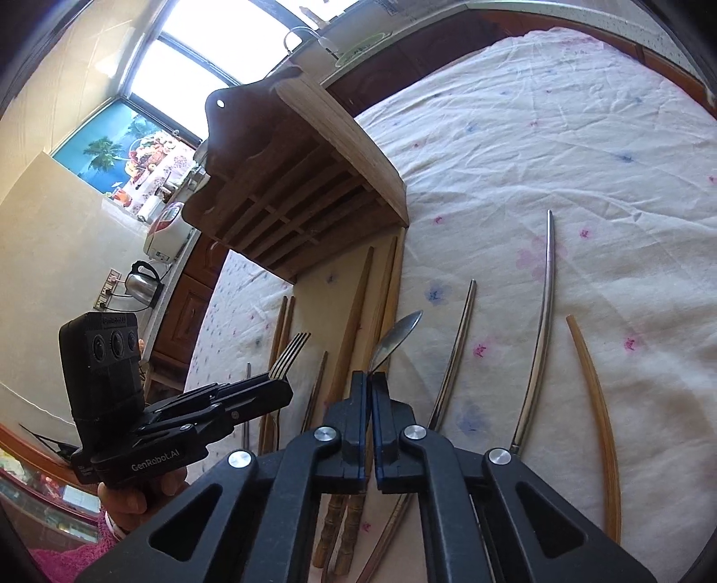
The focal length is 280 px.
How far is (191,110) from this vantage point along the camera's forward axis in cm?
149.5

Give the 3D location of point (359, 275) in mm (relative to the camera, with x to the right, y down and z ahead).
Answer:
(-4, -25, 210)

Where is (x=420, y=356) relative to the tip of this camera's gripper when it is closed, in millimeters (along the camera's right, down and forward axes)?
(29, -10, 17)

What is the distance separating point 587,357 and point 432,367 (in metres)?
0.079

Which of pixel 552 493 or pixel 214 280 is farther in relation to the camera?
pixel 214 280

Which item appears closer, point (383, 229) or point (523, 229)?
point (523, 229)

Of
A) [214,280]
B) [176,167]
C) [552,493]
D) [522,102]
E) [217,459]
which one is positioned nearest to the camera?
[552,493]

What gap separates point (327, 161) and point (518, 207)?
0.122m

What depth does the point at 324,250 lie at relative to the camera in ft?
0.763

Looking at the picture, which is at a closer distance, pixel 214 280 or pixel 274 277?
pixel 274 277

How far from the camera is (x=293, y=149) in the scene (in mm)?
147

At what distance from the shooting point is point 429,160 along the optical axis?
21.9 centimetres

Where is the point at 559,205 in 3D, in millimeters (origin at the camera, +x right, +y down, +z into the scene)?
(112, -59, 121)

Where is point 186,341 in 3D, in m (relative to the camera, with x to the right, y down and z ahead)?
(-0.729, 0.139, 0.958)

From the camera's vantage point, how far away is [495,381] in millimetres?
113

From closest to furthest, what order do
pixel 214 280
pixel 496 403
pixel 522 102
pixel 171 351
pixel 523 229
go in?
pixel 496 403 → pixel 523 229 → pixel 522 102 → pixel 171 351 → pixel 214 280

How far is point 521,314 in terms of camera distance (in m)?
0.118

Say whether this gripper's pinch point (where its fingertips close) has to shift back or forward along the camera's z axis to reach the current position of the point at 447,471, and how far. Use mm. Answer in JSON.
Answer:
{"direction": "back", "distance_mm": 67}

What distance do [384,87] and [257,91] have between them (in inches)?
42.78

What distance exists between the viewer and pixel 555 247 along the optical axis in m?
0.116

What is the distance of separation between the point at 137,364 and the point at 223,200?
15.2 centimetres

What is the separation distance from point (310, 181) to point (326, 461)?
16.5 cm

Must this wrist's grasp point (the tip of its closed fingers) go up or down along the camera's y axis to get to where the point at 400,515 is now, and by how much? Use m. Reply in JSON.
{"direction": "down", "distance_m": 0.067}

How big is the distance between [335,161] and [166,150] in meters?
2.420

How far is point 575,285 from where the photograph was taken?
4.04 inches

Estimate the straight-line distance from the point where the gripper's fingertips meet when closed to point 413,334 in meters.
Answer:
0.043

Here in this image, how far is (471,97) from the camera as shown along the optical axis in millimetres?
221
